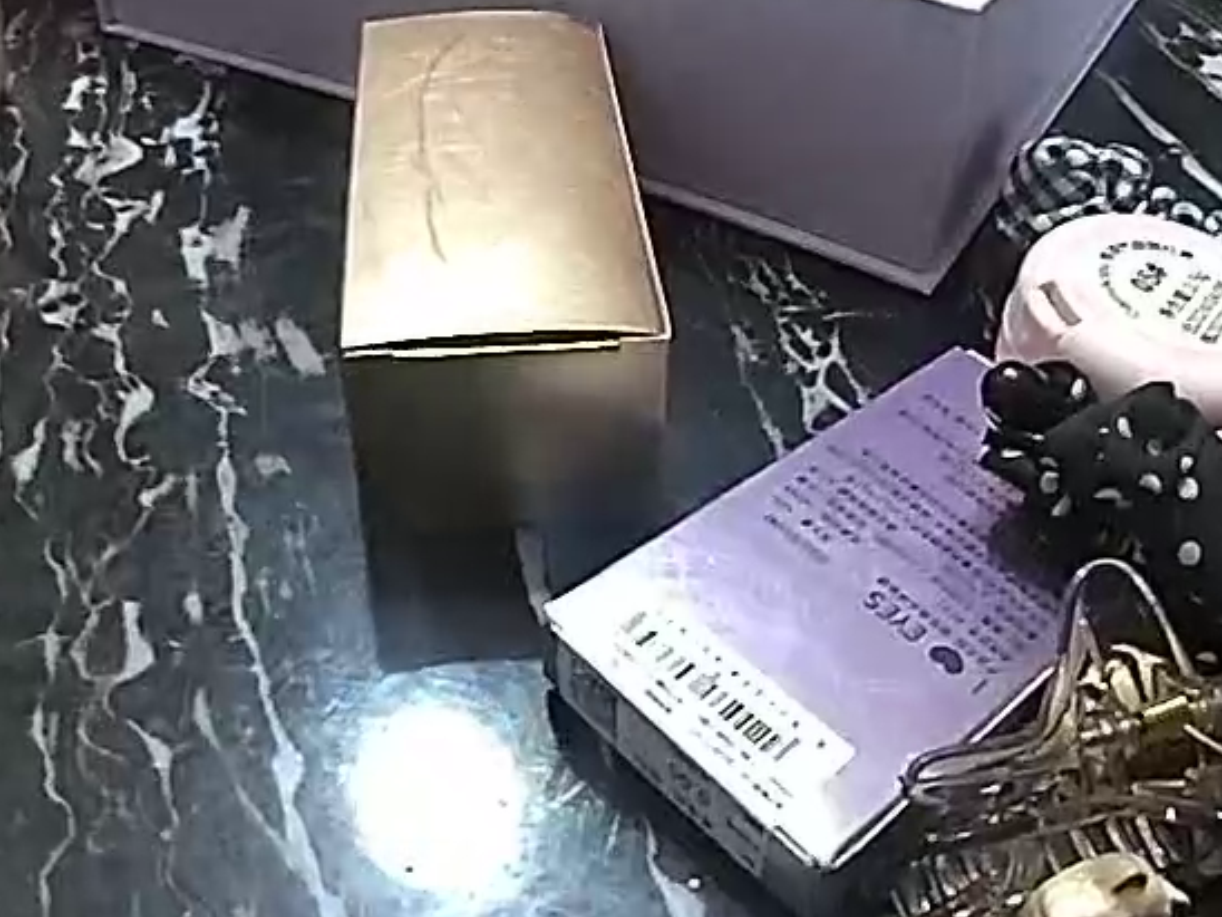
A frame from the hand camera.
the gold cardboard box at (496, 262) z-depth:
7 inches
